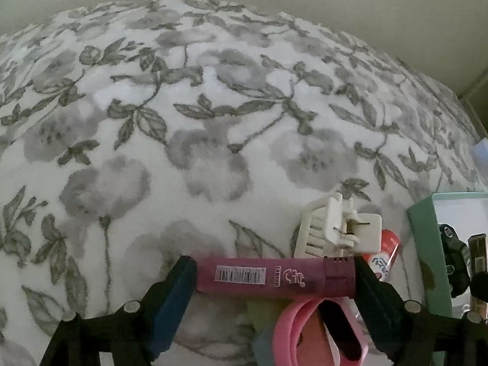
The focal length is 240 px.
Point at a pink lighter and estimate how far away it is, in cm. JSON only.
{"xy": [295, 277], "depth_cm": 10.2}
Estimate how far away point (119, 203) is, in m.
0.124
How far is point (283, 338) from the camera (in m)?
0.092
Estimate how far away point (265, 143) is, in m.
0.173
